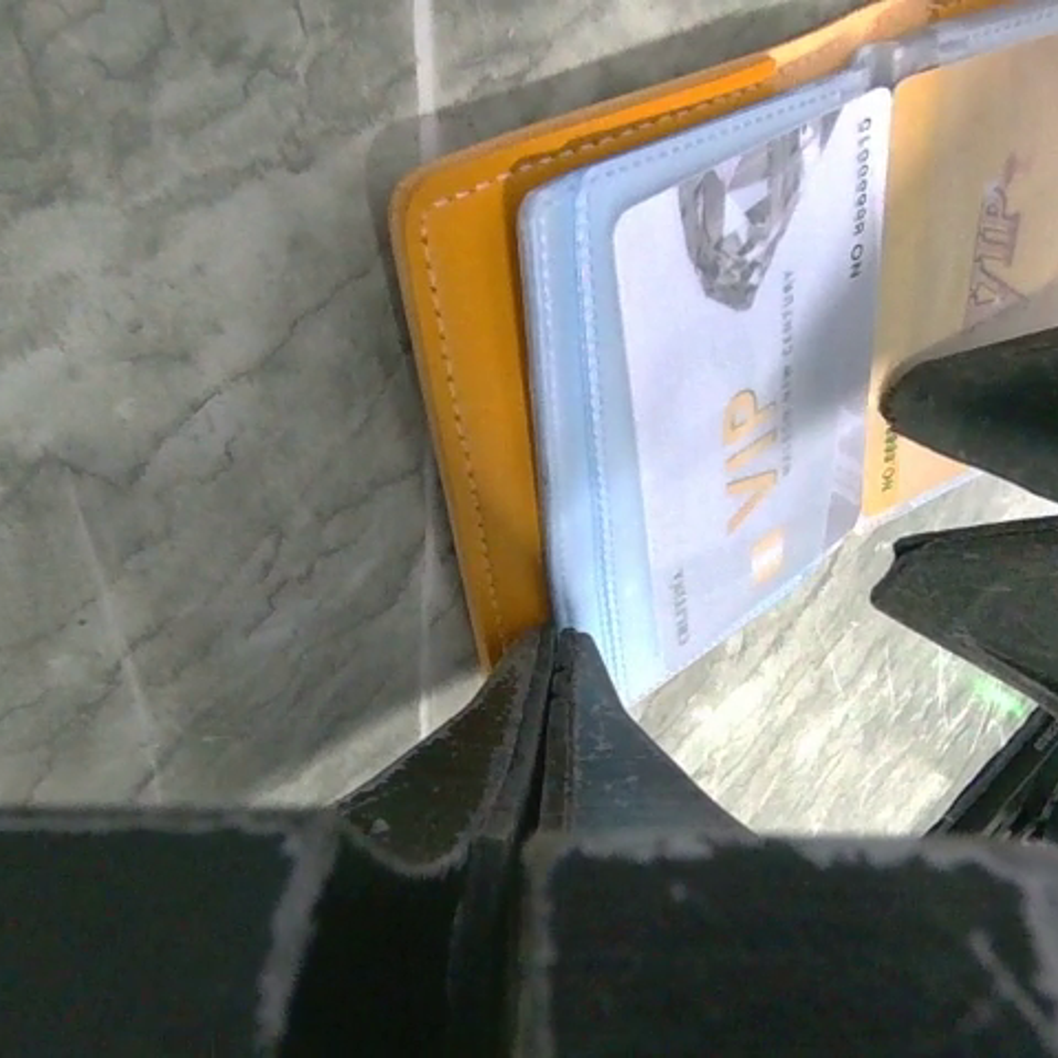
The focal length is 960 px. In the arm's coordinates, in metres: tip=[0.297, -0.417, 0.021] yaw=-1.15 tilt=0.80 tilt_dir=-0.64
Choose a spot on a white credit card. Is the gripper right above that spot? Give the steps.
White credit card: at (746, 247)
Where the gripper would land: (530, 626)
Error right in the image ≈ 0.031 m
Error up in the image ≈ 0.059 m
Image right, in the arm's axes = (cos(yaw), sin(yaw)) = (cos(-1.15), sin(-1.15)) = (0.408, -0.913)
Image up, in the arm's axes = (-sin(yaw), cos(yaw)) = (0.913, 0.408)
Move = error right * image right + error up * image up = 0.031 * (0.408, -0.913) + 0.059 * (0.913, 0.408) = (0.067, -0.004) m
Target = tip + move = (0.297, -0.417) + (0.067, -0.004) = (0.364, -0.421) m
Length of the move = sqrt(0.067^2 + (-0.004)^2) = 0.067 m
Lined up (within 0.02 m)? 0.067 >= 0.02, so no
